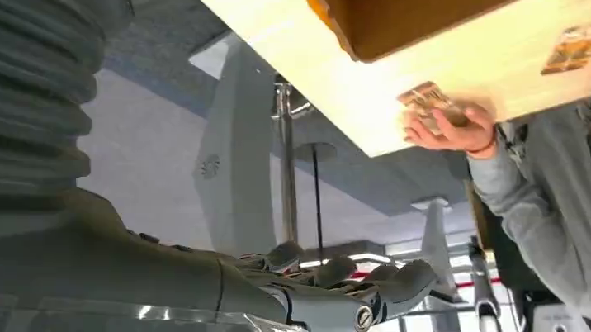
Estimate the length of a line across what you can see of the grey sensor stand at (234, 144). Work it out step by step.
True size ≈ 25.5 cm
Edges: (201, 145), (272, 143)
Size in pixels = √((272 - 201)² + (145 - 143)²) = 71 px
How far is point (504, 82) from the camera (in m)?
0.481
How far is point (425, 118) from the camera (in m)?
0.538
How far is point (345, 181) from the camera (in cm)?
294.3
